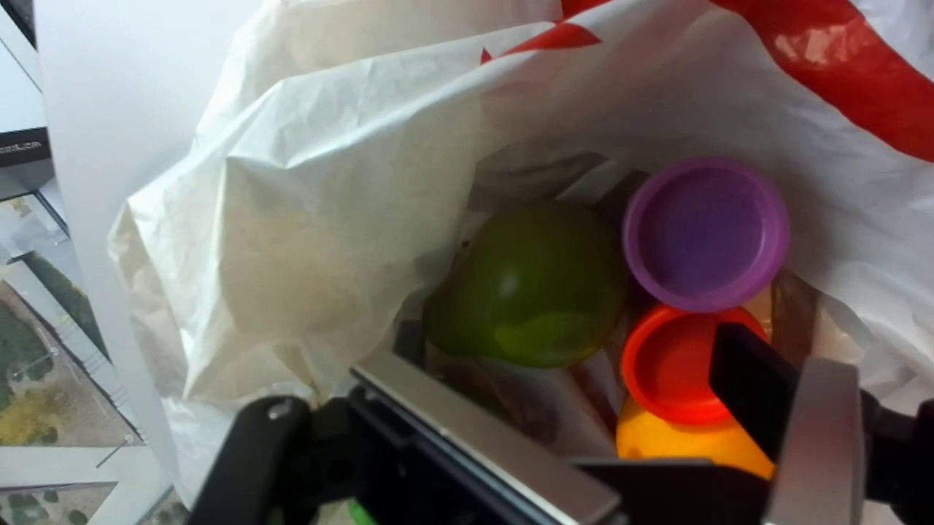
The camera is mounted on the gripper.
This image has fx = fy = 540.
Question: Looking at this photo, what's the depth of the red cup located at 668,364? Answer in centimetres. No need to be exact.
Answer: 20 cm

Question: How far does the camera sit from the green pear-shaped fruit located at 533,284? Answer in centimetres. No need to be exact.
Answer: 18 cm

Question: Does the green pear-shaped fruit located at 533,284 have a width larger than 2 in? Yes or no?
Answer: yes

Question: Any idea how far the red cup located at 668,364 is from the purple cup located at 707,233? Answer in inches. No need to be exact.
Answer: 2 in

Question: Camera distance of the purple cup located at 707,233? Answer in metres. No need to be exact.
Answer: 0.17 m

